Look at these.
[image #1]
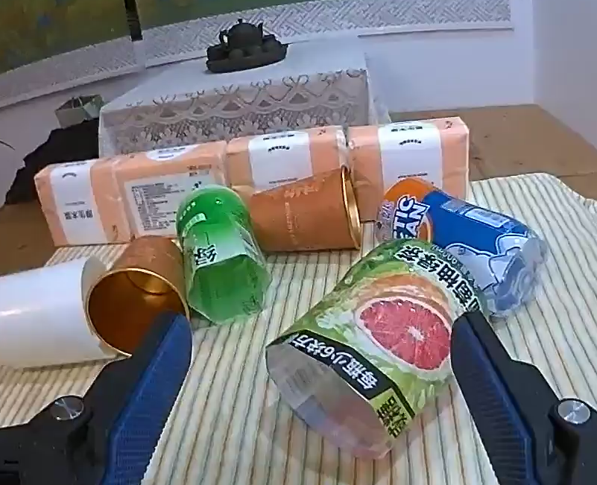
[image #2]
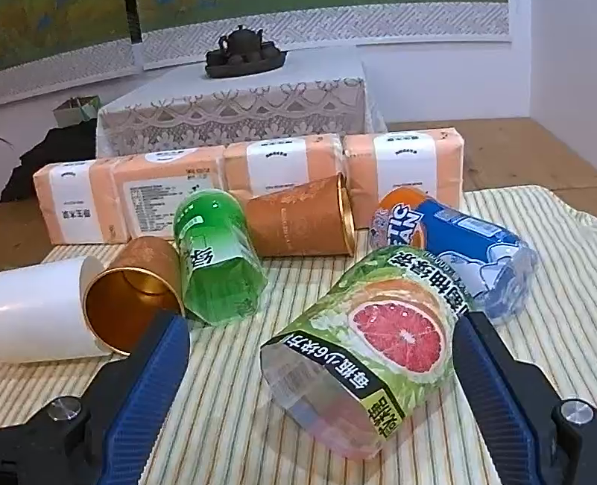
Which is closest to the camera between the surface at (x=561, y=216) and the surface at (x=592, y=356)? The surface at (x=592, y=356) is in front.
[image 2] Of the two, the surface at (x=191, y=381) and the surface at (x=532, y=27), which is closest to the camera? Closer: the surface at (x=191, y=381)
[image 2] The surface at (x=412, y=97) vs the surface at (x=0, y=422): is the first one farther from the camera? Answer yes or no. yes
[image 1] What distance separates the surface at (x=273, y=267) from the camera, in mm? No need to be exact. Estimated at 395 mm.
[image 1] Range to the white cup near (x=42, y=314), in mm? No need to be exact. Around 279 mm.
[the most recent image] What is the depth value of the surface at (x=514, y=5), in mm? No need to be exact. Estimated at 1488 mm.
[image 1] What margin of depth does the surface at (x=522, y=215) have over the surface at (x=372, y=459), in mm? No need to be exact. 176 mm, approximately.
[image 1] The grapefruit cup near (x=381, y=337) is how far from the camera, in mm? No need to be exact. About 202 mm.
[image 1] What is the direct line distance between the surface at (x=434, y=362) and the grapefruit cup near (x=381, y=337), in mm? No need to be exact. Best guess: 31 mm.
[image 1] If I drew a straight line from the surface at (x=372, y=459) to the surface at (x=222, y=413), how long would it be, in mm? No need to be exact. approx 96 mm
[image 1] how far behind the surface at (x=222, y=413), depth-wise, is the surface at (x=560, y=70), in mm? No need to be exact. by 1110 mm
